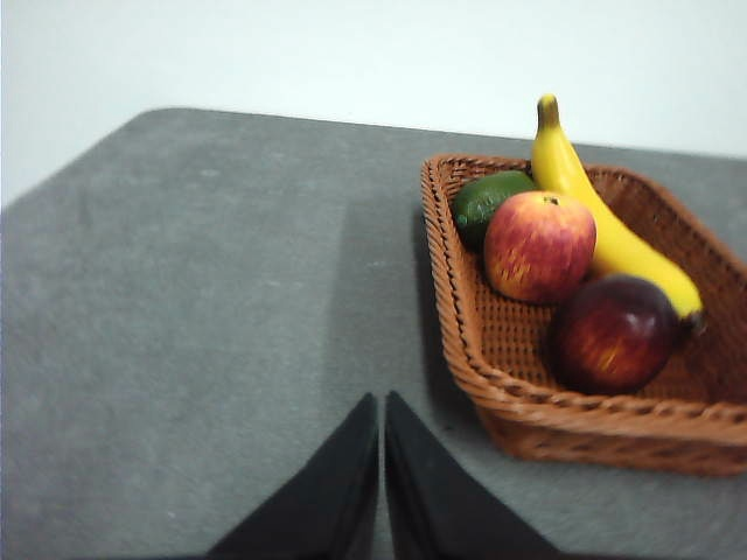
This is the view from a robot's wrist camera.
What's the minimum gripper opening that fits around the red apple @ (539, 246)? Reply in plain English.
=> roughly 67 mm
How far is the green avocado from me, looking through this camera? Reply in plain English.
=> It's about 384 mm away.
